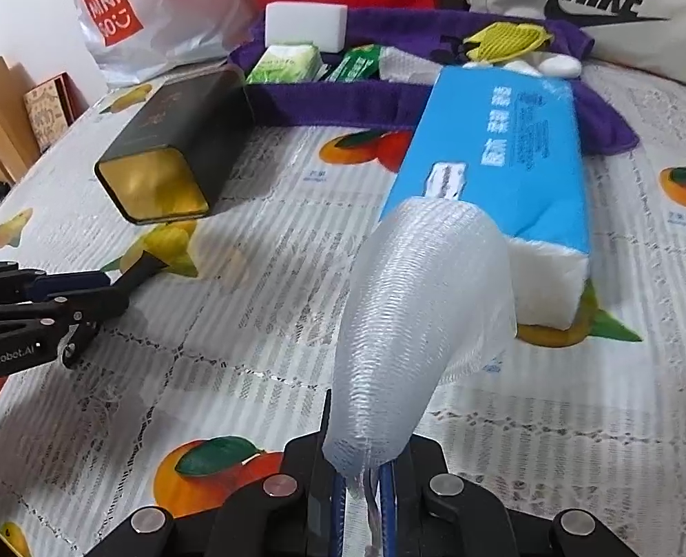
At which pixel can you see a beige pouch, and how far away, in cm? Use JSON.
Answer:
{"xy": [594, 5], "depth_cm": 31.5}

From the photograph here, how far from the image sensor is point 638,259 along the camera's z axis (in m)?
0.20

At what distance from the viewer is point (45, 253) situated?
0.30m

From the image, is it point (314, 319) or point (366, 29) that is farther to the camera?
point (366, 29)

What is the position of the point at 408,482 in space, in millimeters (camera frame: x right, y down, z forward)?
(13, 42, 79)

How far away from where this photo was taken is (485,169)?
0.567 ft

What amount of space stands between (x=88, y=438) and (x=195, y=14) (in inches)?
19.43

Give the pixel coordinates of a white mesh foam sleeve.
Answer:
(423, 308)

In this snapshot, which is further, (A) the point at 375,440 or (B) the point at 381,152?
(B) the point at 381,152

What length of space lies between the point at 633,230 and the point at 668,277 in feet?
0.12

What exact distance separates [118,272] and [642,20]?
538 millimetres

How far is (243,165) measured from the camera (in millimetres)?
316

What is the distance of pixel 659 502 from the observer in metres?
0.12

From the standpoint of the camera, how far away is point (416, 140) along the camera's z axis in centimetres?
20.1

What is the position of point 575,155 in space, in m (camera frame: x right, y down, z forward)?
(0.110, -0.060, 0.174)

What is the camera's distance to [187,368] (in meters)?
0.21

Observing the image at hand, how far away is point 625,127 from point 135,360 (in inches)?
14.35

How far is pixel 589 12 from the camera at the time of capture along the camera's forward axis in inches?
12.65

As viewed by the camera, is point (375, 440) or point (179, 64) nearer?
point (375, 440)
